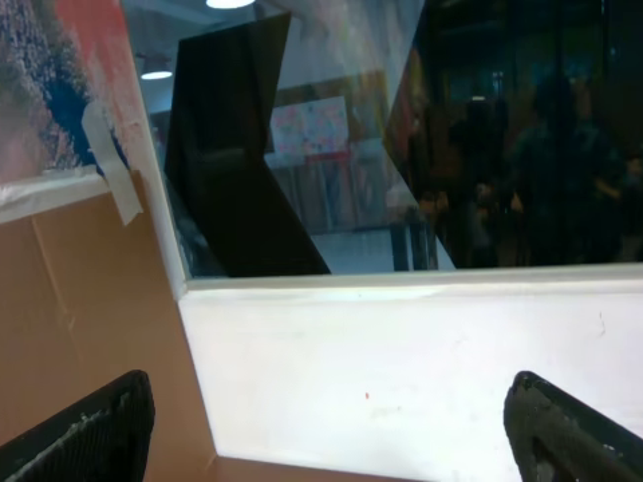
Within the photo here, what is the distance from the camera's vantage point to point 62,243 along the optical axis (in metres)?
0.61

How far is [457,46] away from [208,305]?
59.7cm

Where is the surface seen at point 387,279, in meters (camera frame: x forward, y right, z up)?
(0.715, 0.109, -0.063)

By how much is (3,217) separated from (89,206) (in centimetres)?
12.8

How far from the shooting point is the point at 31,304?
561 mm

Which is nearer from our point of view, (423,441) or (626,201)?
(626,201)

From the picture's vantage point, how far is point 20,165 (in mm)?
563

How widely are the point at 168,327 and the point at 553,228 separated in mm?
664

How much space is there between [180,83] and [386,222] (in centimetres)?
43.0

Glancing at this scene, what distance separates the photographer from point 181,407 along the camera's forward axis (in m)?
0.81

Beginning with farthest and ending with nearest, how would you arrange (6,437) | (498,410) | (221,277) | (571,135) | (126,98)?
(221,277) → (126,98) → (498,410) → (571,135) → (6,437)

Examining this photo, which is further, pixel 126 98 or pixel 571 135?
pixel 126 98

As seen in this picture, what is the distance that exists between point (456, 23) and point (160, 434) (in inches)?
31.79

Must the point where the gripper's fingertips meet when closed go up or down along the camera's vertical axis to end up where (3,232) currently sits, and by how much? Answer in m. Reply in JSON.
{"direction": "up", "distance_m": 0.044}

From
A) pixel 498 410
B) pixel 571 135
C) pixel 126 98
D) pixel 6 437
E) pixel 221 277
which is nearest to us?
pixel 6 437

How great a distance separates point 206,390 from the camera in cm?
86.2

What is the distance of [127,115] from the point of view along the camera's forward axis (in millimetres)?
739

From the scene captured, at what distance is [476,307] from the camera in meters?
0.65

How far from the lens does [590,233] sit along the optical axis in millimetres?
624

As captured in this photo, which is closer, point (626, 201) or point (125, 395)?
point (125, 395)

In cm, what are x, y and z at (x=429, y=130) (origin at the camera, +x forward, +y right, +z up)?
(65.3, 16.2, 16.6)

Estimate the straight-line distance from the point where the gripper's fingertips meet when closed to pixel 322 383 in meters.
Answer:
0.71

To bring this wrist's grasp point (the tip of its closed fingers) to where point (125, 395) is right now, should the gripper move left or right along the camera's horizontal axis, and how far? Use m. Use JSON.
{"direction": "left", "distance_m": 0.041}

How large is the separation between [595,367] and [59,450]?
0.71m

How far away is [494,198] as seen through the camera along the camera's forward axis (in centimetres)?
65.1

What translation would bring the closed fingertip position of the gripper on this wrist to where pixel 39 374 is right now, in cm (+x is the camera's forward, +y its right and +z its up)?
(46.8, -36.6, -13.9)

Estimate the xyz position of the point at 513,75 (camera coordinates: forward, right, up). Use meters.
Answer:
(0.600, 0.268, 0.231)
